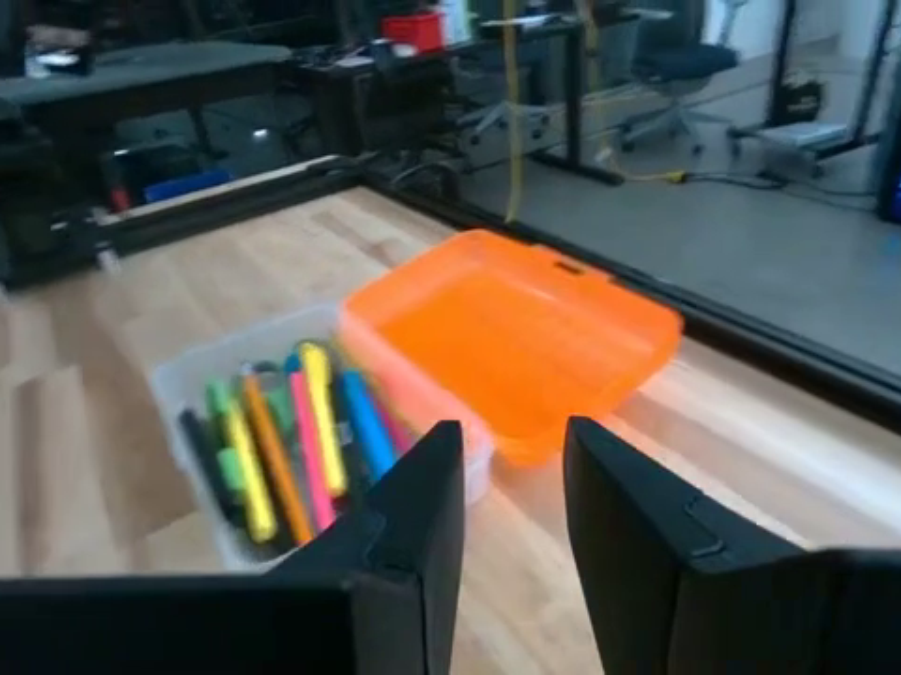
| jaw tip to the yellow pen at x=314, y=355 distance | 31.0 centimetres |
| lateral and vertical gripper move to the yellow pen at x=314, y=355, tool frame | left by 10.2 centimetres / down by 9.6 centimetres |
